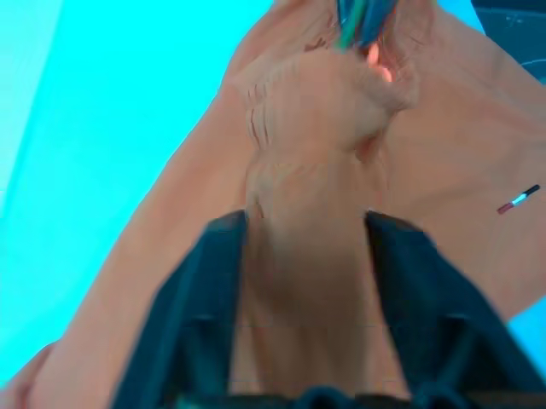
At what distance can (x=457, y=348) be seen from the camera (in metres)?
0.065

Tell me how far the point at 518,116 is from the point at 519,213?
0.230 ft

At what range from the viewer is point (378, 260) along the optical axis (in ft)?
0.286

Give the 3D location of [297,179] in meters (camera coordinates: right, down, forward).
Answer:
(0.007, -0.007, 0.094)

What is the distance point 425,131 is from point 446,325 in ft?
0.631

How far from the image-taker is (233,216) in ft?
0.277

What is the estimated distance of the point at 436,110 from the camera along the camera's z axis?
23.3 cm

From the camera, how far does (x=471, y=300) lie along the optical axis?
6.7 cm

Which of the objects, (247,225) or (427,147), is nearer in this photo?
(247,225)

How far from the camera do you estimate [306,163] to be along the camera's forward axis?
0.096 meters

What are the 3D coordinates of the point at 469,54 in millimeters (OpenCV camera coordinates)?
(143, -108, 241)

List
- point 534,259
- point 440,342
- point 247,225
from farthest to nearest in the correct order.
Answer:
point 534,259 → point 247,225 → point 440,342

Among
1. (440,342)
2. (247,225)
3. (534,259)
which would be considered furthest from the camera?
(534,259)

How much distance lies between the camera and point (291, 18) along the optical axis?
184 mm

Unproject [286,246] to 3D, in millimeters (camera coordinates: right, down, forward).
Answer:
(4, 12, 91)

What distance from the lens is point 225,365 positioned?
0.068m

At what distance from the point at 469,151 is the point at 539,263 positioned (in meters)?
0.081

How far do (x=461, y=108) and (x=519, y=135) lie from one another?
0.137 feet

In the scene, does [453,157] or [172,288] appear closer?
[172,288]

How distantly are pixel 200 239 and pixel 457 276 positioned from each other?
58mm

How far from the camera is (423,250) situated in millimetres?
79

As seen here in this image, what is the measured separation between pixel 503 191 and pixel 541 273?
5.4 cm

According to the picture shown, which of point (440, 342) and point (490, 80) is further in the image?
point (490, 80)
